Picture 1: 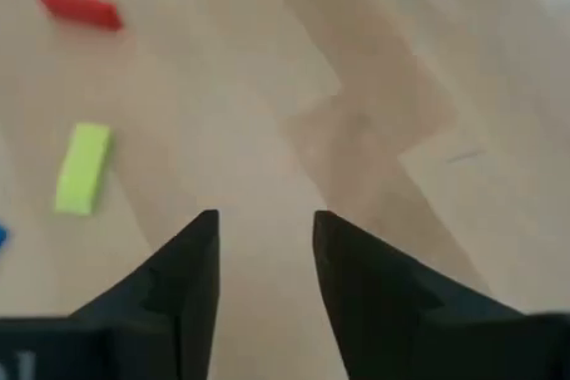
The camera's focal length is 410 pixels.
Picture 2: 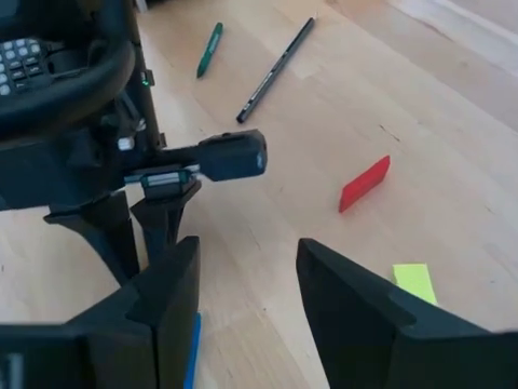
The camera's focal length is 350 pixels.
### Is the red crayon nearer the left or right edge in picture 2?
right

